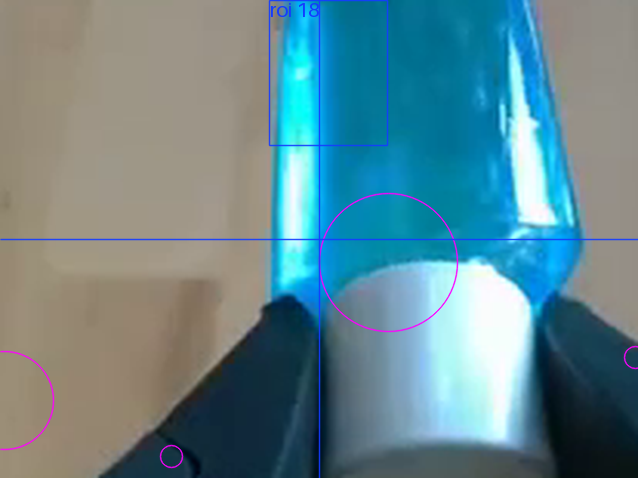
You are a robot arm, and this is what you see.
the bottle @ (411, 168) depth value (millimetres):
103
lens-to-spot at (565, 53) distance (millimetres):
253
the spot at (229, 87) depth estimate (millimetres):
255
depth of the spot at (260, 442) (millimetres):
73
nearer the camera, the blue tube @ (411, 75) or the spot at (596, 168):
blue tube @ (411, 75)
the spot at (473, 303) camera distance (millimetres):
94
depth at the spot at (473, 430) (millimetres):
87
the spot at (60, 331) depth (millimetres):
234
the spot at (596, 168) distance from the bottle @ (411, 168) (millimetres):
150
